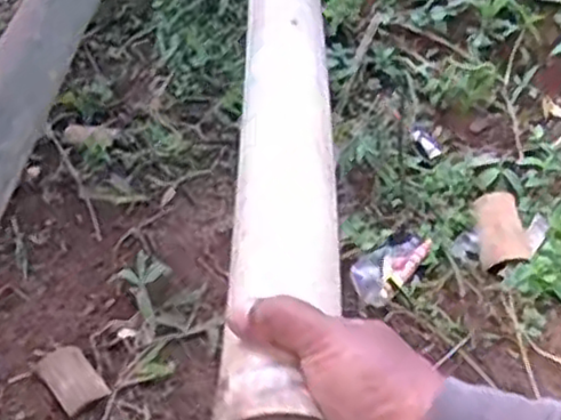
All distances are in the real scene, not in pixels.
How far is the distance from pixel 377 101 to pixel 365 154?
0.168 metres

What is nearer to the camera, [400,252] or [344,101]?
[400,252]

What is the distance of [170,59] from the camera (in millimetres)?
1161

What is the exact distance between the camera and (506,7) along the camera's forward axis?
113.5 centimetres

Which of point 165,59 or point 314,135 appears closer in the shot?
point 314,135

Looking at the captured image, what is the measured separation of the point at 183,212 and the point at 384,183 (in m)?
0.237

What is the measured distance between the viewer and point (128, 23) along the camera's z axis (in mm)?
1245

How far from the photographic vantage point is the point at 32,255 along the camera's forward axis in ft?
2.929

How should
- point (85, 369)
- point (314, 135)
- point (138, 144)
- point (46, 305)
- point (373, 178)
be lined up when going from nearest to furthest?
point (314, 135) < point (85, 369) < point (46, 305) < point (373, 178) < point (138, 144)

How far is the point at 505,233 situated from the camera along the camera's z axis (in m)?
0.899

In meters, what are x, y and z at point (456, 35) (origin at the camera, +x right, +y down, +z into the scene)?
(0.254, -0.252, 1.172)

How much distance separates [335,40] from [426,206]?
33.5cm

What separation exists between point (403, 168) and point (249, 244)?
1.698 feet

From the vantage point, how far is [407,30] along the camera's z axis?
1179 mm

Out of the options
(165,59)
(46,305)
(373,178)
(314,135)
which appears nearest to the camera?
(314,135)

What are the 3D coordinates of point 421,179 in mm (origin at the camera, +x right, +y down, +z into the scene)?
(169, -36, 978)

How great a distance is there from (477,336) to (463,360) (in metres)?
0.040

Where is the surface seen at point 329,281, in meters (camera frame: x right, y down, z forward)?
(0.028, 0.041, 0.466)

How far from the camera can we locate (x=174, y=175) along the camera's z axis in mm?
1008

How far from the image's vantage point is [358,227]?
910 mm

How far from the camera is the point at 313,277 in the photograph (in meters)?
0.462

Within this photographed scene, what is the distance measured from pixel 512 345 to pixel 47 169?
581mm

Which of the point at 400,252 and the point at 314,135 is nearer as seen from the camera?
the point at 314,135
